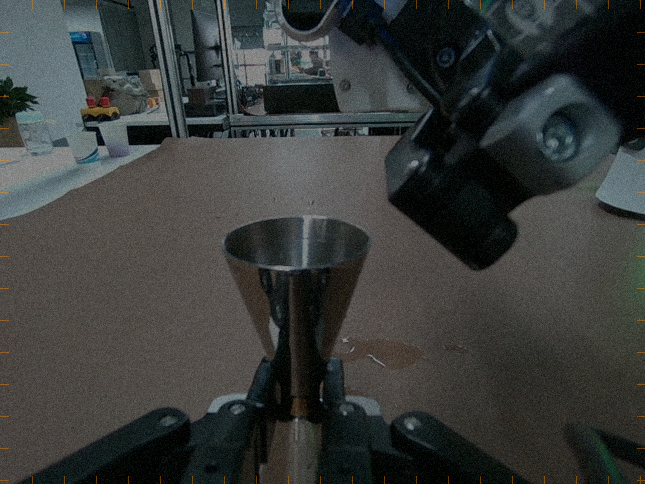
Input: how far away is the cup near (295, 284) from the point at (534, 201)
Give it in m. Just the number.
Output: 0.653
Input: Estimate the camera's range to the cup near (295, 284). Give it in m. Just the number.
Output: 0.107
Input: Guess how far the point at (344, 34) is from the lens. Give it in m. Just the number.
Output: 0.211
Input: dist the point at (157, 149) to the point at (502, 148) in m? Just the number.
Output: 1.142
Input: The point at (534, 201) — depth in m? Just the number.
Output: 0.647
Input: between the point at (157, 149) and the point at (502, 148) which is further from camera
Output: point at (157, 149)
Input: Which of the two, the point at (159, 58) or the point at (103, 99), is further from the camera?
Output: point at (103, 99)
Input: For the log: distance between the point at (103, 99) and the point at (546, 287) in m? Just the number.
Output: 2.031
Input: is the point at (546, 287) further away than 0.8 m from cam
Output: no
